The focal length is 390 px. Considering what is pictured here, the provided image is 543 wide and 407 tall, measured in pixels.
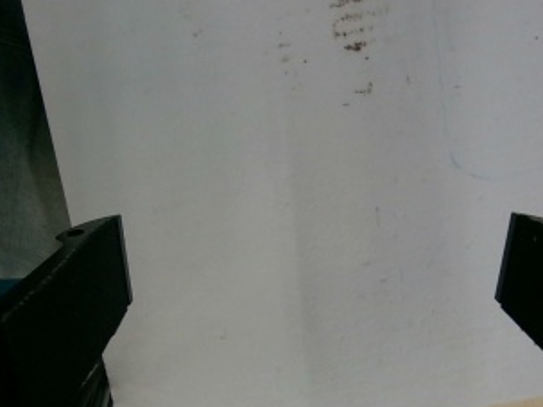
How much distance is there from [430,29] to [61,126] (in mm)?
290

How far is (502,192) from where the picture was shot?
31.2 cm

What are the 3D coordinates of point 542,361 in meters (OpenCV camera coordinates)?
(0.230, 0.134, 0.328)

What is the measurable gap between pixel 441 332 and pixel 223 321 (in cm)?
18.1

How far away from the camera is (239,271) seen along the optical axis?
31.1 centimetres

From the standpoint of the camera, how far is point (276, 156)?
11.90 inches

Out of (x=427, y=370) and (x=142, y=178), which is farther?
(x=427, y=370)

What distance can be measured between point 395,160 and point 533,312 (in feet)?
0.755

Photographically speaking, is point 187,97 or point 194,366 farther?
point 194,366

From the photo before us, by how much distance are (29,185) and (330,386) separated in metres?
0.335

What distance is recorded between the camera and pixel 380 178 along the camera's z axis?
1.007 ft

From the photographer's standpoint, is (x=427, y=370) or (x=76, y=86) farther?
(x=427, y=370)

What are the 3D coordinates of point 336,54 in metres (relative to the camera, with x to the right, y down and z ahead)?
(0.049, -0.113, 0.295)

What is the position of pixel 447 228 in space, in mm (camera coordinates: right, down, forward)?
(142, 20, 313)

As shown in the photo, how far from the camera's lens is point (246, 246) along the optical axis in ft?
1.014

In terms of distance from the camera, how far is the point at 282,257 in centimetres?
31.1

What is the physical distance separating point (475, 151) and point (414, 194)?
5.9cm

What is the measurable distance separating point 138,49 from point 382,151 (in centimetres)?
20.1

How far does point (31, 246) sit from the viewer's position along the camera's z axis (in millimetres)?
395

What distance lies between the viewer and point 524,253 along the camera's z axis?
0.292 feet

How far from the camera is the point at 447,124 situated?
0.304m
